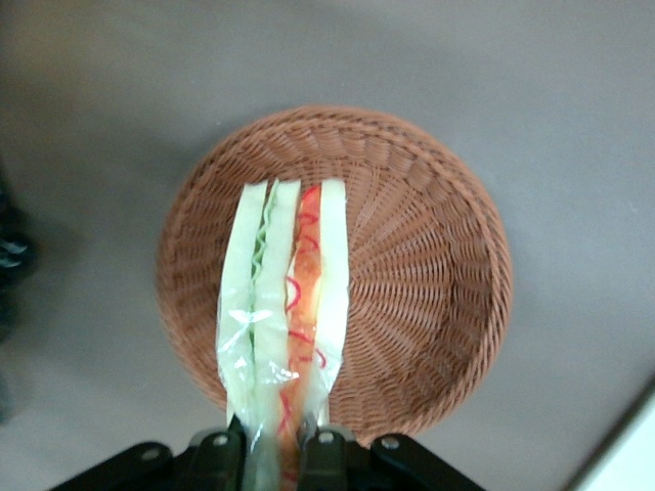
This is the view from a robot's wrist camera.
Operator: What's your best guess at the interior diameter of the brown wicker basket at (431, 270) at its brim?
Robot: Roughly 27 cm.
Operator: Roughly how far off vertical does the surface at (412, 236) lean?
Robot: Roughly 85°.
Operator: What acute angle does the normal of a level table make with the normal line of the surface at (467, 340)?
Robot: Roughly 68°.
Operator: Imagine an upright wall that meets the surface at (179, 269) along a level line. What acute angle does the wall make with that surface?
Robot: Roughly 34°.
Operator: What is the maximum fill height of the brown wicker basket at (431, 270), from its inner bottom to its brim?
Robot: Roughly 4 cm.
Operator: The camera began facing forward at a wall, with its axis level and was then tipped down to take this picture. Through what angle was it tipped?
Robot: Roughly 77°.
